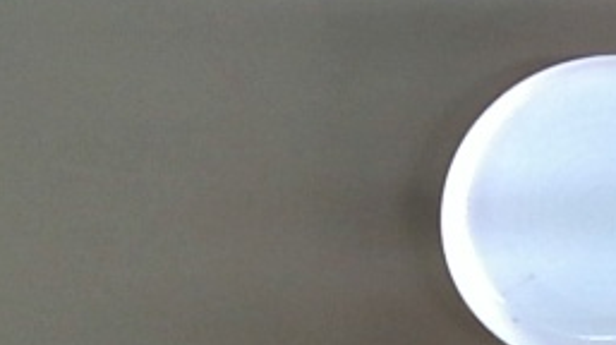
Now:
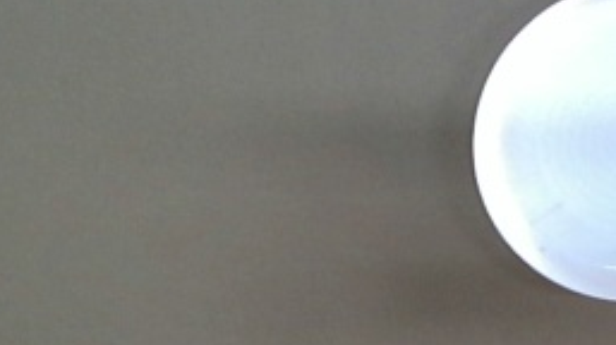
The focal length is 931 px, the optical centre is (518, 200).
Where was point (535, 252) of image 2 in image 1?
[507, 325]
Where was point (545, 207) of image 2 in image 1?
[517, 278]
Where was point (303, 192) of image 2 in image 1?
[269, 266]
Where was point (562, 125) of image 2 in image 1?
[533, 197]
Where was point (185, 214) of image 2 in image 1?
[150, 288]
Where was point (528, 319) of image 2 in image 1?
out of view
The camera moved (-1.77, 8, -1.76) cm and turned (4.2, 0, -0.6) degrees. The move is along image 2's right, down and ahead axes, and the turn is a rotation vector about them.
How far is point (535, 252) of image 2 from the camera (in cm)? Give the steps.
Match in image 1: (507, 325)
Lens distortion: small
With the camera's turn undone = (507, 325) rotated by (-4.2, 0, 0.6) degrees = (505, 395)
Parallax in y = 395 - 252 = 143 px
Pixels from centre = 395 - 200 = 195 px
Depth = (focal length × move down - pixels from centre × move ahead) / parallax = (931 × 8 - 195 × (-1.76)) / 143 = (7448 - (-343.2)) / 143 = 7791.2 / 143 = 54.5 cm
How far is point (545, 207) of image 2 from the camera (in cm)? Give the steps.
Match in image 1: (517, 278)
Lens distortion: small
With the camera's turn undone = (517, 278) rotated by (-4.2, 0, 0.6) degrees = (516, 347)
Parallax in y = 347 - 207 = 140 px
Pixels from centre = 347 - 200 = 147 px
Depth = (focal length × move down - pixels from centre × move ahead) / parallax = (931 × 8 - 147 × (-1.76)) / 140 = (7448 - (-258.72)) / 140 = 7706.72 / 140 = 55.0 cm
